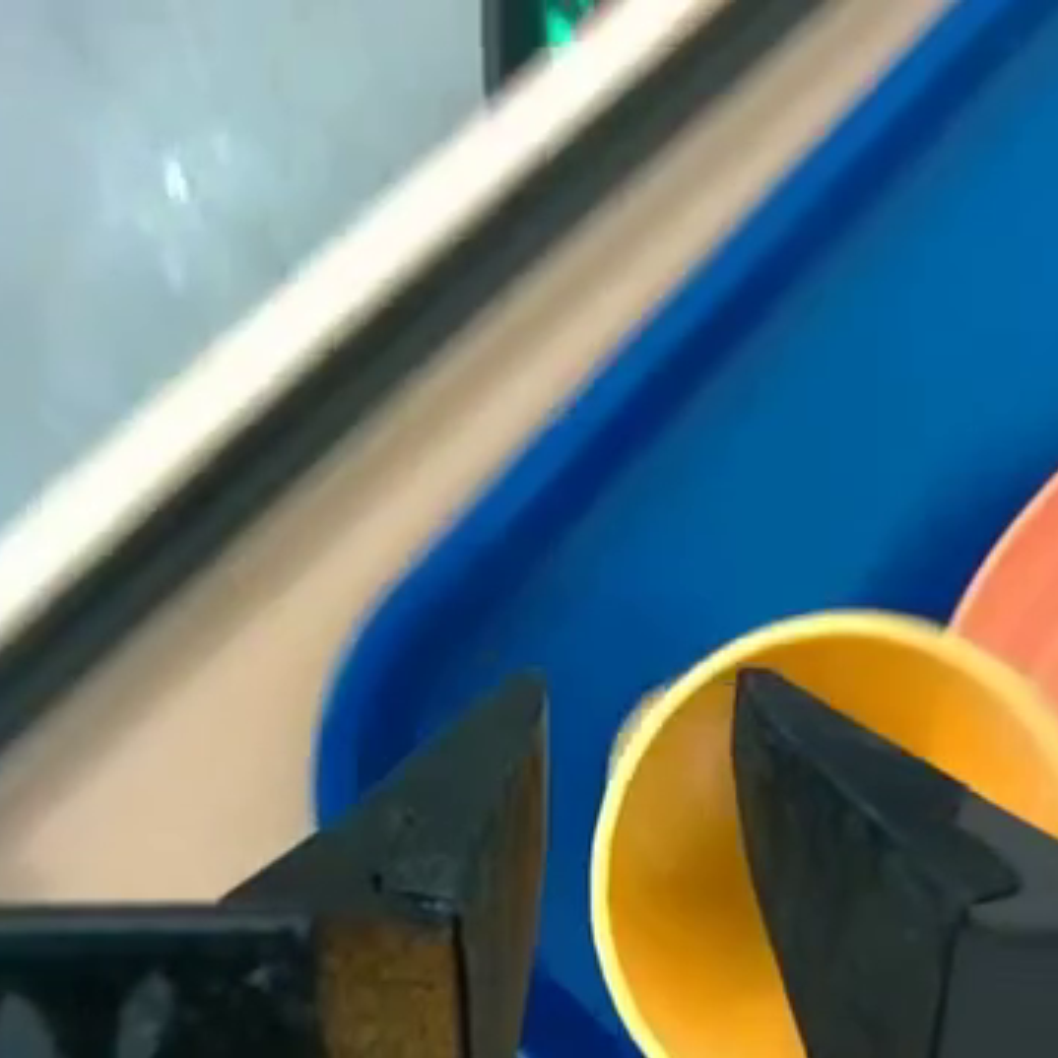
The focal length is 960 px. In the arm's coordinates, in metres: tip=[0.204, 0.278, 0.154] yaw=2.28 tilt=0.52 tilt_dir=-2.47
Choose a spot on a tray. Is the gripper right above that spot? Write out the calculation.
Tray: at (1024, 249)
Where the gripper would land: (578, 709)
Gap right in the picture ≈ 0.152 m
Gap up in the picture ≈ 0.151 m
Picture right, in the arm's axes = (cos(yaw), sin(yaw)) = (cos(2.28), sin(2.28)) = (-0.651, 0.759)
Picture up, in the arm's axes = (-sin(yaw), cos(yaw)) = (-0.759, -0.651)
Move = gap right × picture right + gap up × picture up = 0.152 × (-0.651, 0.759) + 0.151 × (-0.759, -0.651) = (-0.214, 0.017) m
Goal = tip + move = (0.204, 0.278) + (-0.214, 0.017) = (-0.010, 0.295) m
Distance to move = √((-0.214)² + 0.017²) = 0.215 m
Lined up (within 0.02 m)? 0.215 ≥ 0.02, so no
